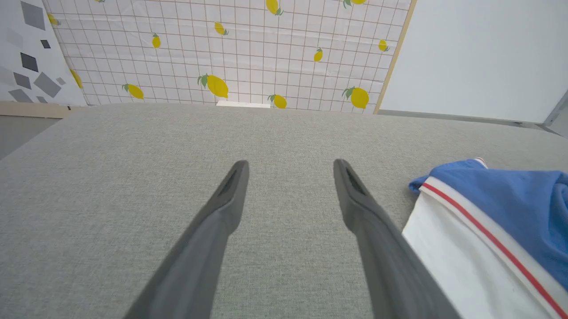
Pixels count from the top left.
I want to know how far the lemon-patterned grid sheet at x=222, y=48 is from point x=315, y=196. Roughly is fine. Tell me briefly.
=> Roughly 756 mm.
